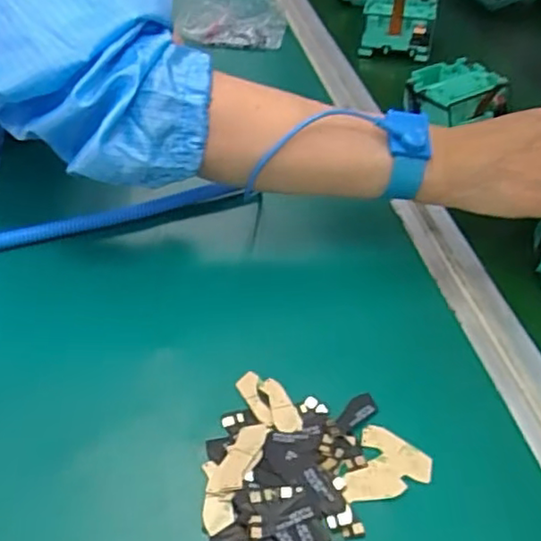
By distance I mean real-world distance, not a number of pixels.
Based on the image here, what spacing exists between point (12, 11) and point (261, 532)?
0.31 m

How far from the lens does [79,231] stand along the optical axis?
18.08 inches

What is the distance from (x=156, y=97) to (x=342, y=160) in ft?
0.39

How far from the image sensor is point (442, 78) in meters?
0.58

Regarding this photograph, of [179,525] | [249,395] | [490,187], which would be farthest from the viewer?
[490,187]

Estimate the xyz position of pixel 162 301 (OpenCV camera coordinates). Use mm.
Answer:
(-74, 21, 438)

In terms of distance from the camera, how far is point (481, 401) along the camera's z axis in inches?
14.35

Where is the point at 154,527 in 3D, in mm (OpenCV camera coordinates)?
(-55, 121, 307)

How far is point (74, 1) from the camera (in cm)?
35.9

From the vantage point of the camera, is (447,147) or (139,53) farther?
(447,147)

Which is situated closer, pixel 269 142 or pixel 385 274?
pixel 269 142

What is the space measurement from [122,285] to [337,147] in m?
0.18

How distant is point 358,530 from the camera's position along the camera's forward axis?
30.5 centimetres

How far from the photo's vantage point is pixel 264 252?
461mm

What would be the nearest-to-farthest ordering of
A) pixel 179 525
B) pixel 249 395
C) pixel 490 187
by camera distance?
pixel 179 525
pixel 249 395
pixel 490 187

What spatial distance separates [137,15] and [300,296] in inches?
8.11

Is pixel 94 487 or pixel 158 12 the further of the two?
pixel 158 12

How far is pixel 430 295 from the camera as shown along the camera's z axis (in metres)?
0.42

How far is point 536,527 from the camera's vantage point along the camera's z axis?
311 mm

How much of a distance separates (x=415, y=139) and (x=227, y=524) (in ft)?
0.80

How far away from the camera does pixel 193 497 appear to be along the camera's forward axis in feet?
1.04

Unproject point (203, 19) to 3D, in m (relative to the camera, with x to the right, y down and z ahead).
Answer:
(-0.078, -0.292, 0.726)

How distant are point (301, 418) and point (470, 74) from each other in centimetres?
38.1
